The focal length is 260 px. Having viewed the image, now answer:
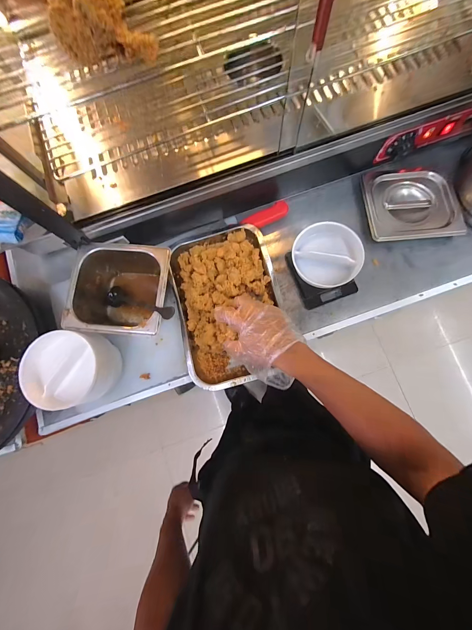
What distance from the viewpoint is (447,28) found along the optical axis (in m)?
0.480

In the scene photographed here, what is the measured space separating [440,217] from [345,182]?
0.648ft

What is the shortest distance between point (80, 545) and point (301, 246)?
2300mm

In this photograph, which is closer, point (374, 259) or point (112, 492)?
point (374, 259)

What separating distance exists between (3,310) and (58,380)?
8.24 inches

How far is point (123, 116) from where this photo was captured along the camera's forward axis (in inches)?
19.68

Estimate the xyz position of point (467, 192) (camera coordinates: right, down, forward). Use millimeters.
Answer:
(456, -243, 524)

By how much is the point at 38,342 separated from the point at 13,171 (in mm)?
271

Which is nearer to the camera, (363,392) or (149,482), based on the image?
(363,392)

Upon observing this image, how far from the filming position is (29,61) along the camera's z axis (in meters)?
0.478

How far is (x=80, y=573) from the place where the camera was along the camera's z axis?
1654 millimetres

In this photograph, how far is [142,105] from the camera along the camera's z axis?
499mm

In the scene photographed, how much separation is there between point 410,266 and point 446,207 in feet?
0.447

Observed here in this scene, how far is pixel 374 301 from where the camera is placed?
51.3cm

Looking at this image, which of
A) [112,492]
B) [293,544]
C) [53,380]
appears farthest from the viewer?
[112,492]

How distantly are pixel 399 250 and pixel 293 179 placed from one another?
0.262m

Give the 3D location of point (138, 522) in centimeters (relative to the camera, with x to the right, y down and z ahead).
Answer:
(-70.2, 147.9, 189.7)

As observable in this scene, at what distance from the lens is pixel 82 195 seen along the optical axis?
474 mm

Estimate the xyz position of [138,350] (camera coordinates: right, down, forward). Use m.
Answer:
(-0.195, 0.070, 0.522)

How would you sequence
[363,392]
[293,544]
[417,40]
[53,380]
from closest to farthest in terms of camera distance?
1. [293,544]
2. [363,392]
3. [53,380]
4. [417,40]

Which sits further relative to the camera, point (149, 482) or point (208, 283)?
point (149, 482)

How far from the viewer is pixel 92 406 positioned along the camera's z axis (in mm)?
521

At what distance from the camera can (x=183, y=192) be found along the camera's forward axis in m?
0.494
